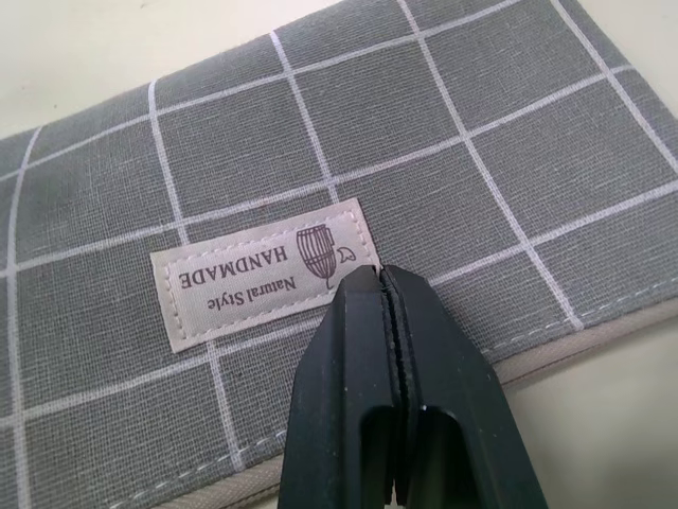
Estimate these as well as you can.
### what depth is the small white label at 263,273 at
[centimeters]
The small white label at 263,273 sits about 11 cm away.

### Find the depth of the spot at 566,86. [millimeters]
Around 113 mm.

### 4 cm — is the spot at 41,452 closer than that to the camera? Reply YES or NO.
NO

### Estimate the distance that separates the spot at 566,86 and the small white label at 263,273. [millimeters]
~96 mm

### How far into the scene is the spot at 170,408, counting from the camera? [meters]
Approximately 0.09 m.

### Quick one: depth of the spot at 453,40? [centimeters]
I'd say 12 cm.

